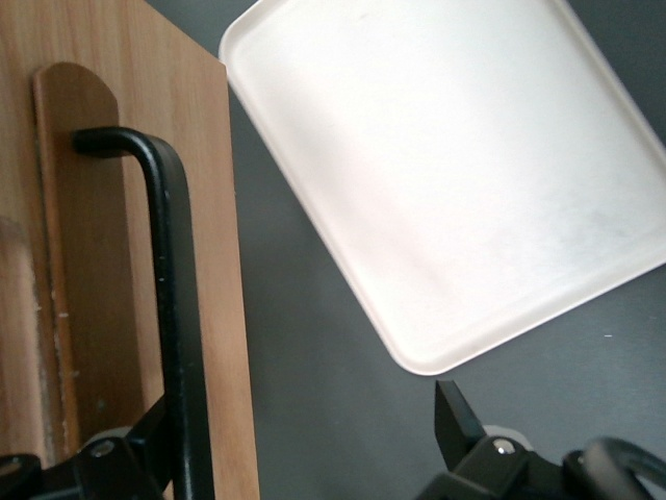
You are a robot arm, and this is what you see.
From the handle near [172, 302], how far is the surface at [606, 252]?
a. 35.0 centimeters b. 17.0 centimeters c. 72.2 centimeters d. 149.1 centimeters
a. 35.0 centimeters
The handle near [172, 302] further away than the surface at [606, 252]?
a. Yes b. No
b. No
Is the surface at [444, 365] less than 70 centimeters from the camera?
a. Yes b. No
a. Yes
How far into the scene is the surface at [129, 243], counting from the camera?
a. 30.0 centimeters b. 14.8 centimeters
b. 14.8 centimeters
